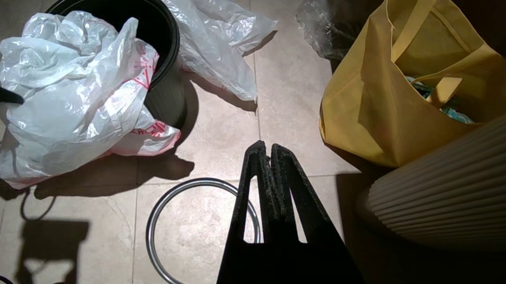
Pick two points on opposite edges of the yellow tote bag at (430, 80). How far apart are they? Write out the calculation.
Actual size ≈ 30.2 cm
Opposite edges: (363, 157), (475, 31)
Apparent size = √((475 - 363)² + (157 - 31)²) = 169 px
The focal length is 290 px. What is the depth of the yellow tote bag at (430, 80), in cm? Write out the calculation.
Distance = focal length · actual size / apparent size = 290 · 30.2 / 169 = 51.8 cm
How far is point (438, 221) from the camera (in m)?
0.46
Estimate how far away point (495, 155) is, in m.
0.33
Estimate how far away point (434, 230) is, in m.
0.48
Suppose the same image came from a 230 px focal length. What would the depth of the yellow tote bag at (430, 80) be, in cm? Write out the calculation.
Distance = focal length · actual size / apparent size = 230 · 30.2 / 169 = 41.1 cm
